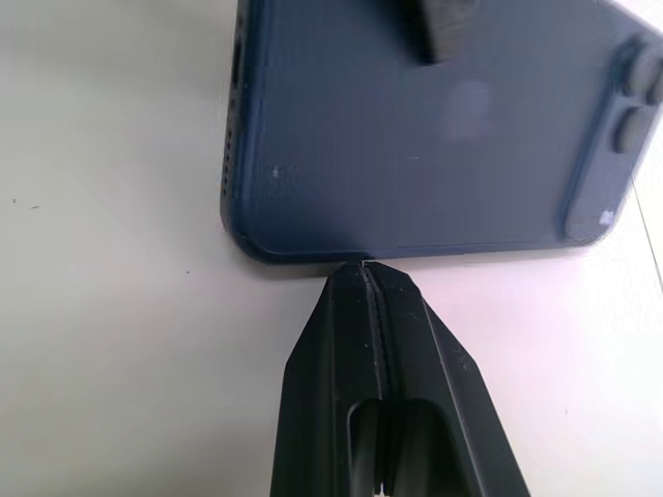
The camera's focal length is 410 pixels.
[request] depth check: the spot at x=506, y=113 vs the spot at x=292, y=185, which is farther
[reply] spot at x=506, y=113
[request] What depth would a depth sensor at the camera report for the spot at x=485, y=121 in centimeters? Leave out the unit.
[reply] 10.2
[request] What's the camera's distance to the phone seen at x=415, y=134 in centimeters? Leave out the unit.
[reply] 9.2
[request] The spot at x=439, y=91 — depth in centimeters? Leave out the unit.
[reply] 9.0
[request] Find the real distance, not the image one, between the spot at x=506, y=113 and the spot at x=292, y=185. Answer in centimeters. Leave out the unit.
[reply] 6.2
